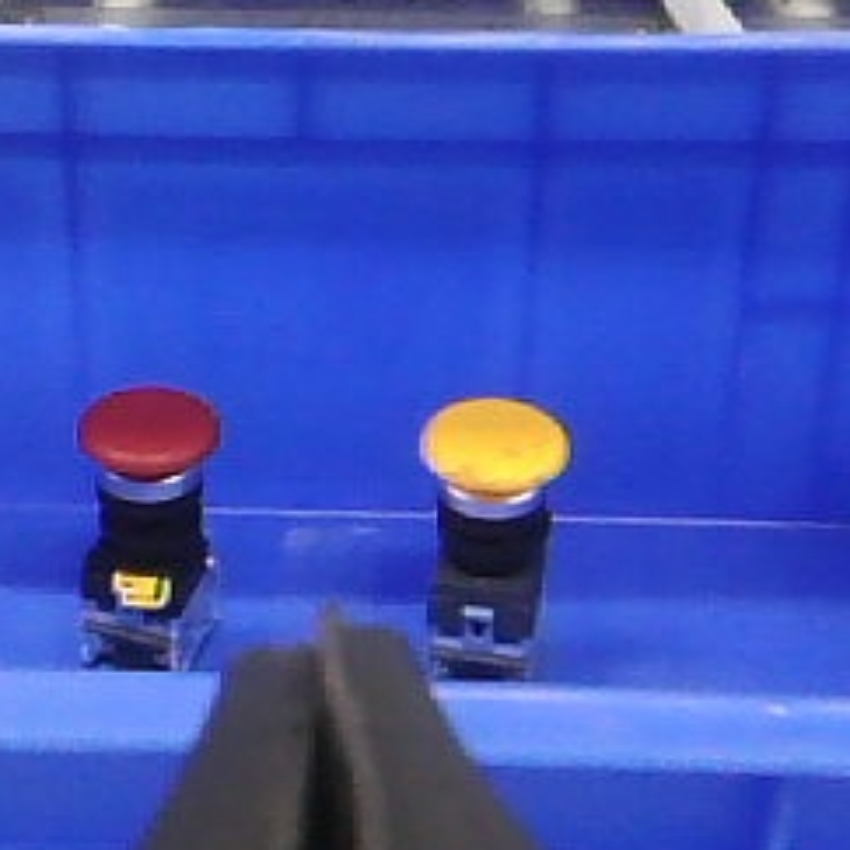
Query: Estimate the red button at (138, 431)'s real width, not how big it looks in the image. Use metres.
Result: 0.038
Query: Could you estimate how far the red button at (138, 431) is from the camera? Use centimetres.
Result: 46.2
